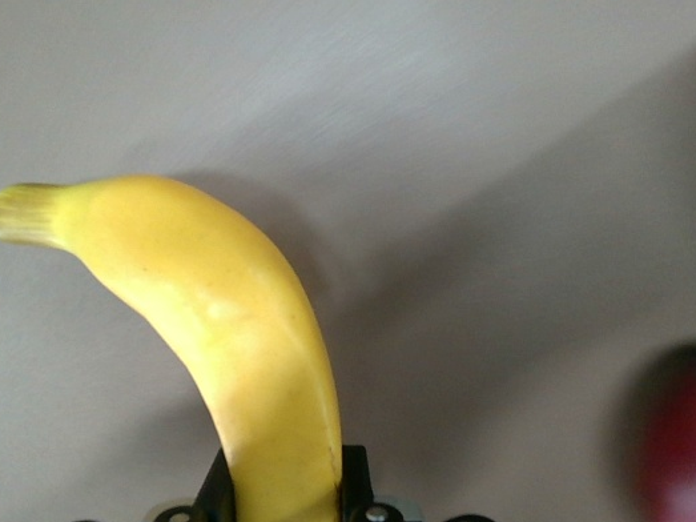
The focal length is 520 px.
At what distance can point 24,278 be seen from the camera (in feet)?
0.56

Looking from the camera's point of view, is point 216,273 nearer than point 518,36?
Yes

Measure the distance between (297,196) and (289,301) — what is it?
0.166ft

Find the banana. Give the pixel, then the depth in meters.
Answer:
(241, 344), 0.128 meters

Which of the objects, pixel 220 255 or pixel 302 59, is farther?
pixel 302 59

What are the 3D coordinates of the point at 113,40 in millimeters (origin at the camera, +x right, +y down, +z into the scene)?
(-74, -69, 160)

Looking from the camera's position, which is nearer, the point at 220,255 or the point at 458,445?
the point at 220,255

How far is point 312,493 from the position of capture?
5.12 inches

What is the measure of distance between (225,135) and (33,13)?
6.9 cm

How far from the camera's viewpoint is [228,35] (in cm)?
16.2

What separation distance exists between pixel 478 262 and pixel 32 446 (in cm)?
17.5

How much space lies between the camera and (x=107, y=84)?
16.2 centimetres

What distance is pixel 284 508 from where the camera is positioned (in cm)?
12.9

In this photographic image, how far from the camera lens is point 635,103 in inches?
6.79

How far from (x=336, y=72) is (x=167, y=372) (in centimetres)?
11.7

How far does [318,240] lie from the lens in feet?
0.57

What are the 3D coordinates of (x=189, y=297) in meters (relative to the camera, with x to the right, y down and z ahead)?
(-0.040, 0.009, 0.127)

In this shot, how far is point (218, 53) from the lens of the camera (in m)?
0.16
